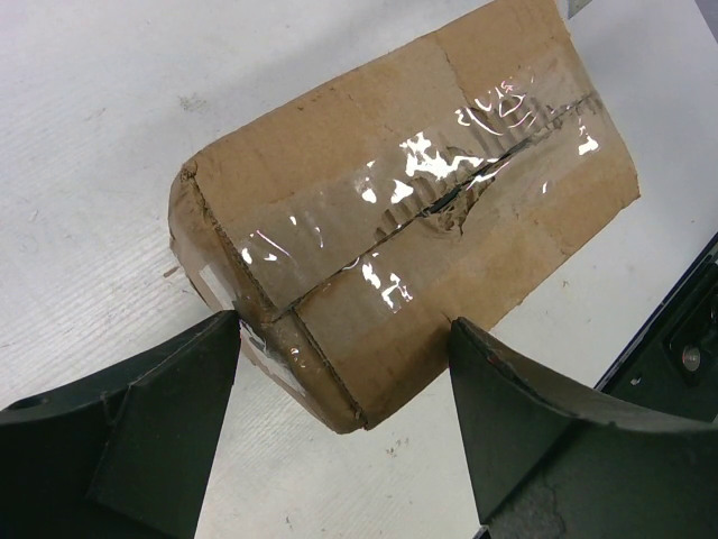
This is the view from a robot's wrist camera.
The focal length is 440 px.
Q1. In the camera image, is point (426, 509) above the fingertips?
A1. no

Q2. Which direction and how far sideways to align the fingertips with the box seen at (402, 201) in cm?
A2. 1.9 centimeters right

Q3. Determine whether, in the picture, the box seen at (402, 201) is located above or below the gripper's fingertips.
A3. above

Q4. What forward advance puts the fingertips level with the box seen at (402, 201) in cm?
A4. about 2.7 centimeters

